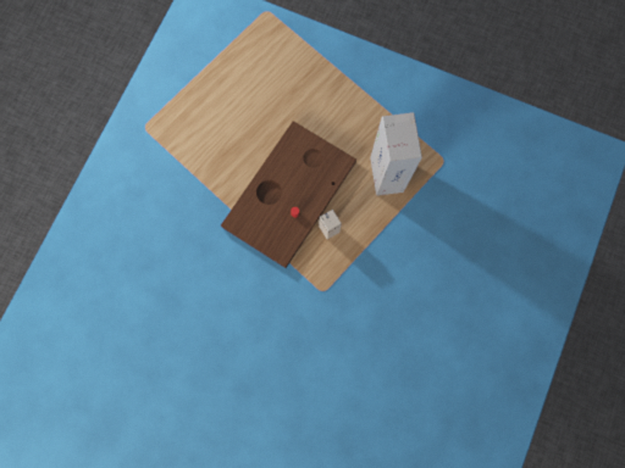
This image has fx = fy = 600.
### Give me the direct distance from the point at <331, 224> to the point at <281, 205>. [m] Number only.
0.090

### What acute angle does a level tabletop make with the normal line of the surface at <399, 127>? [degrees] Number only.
90

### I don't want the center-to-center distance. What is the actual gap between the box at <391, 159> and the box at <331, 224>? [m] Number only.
0.074

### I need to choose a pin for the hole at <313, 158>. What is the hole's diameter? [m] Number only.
0.029

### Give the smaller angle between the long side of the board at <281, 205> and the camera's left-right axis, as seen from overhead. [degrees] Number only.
57

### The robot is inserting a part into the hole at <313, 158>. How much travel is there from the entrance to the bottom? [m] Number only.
0.005

